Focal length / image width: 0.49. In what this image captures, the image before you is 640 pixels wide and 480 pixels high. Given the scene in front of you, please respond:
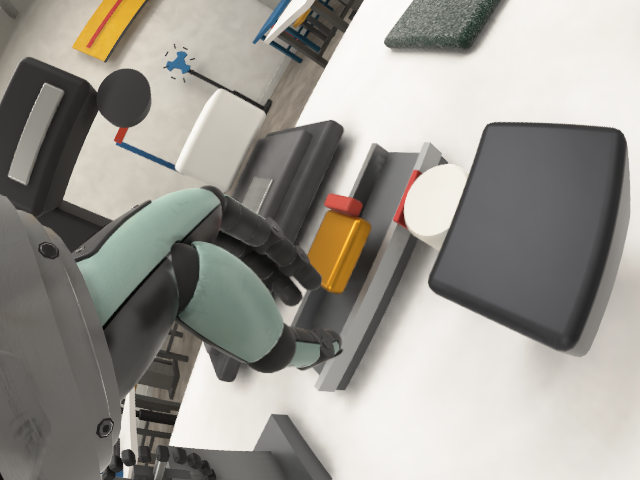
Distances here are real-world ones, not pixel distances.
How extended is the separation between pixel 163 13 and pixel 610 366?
5.602 metres

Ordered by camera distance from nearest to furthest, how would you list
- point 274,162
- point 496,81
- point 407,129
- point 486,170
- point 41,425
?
point 41,425, point 486,170, point 496,81, point 407,129, point 274,162

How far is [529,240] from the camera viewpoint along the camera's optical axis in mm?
119

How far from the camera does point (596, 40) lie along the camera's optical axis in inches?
8.27

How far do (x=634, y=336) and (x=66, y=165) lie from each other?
83.9 cm

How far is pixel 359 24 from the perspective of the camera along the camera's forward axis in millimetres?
775

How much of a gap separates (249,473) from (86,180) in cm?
486.2

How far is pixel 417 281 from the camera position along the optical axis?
13.58 inches

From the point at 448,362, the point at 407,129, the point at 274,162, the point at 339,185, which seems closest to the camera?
the point at 448,362

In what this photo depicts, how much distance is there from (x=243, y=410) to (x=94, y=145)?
4705mm

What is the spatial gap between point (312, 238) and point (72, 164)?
1.764ft

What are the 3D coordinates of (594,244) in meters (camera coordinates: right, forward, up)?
(0.113, 0.093, -0.002)

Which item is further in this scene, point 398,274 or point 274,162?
point 274,162

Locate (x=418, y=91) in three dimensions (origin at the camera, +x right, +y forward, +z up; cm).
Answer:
(16.3, 45.7, 24.5)

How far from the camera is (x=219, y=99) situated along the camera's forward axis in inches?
25.04

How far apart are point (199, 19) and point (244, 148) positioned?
484.4 cm

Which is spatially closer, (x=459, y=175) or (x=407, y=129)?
(x=459, y=175)

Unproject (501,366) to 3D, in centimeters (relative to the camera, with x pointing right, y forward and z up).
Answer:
(16.3, 23.0, -11.3)

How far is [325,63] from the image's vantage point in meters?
2.679

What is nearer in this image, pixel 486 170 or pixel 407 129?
pixel 486 170

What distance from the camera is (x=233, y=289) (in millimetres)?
78

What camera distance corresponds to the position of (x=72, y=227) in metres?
0.520

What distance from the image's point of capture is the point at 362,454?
0.305 m
